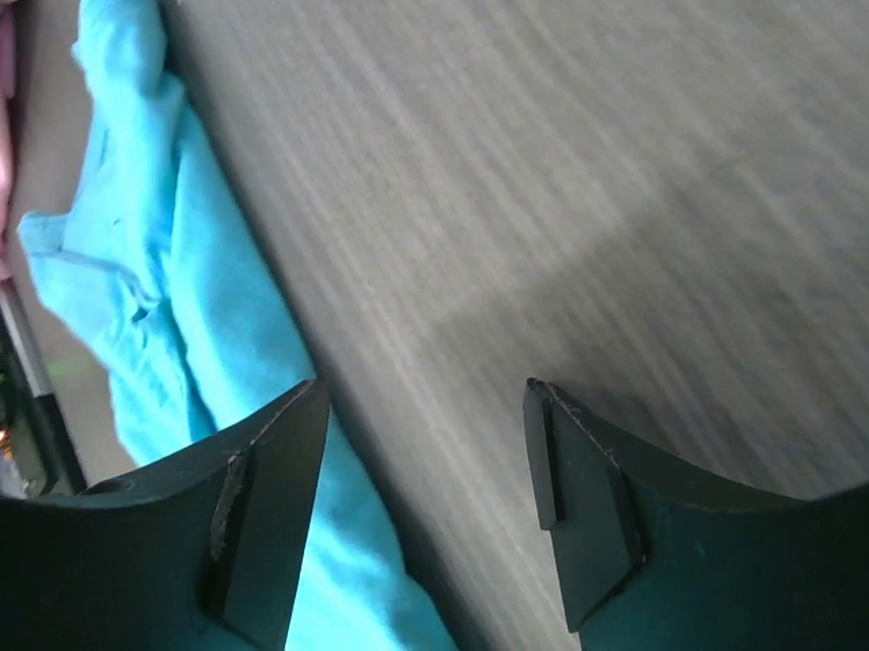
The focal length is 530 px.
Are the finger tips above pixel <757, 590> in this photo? Yes.
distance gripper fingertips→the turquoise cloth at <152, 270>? 145 millimetres.
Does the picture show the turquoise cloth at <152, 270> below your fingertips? No.
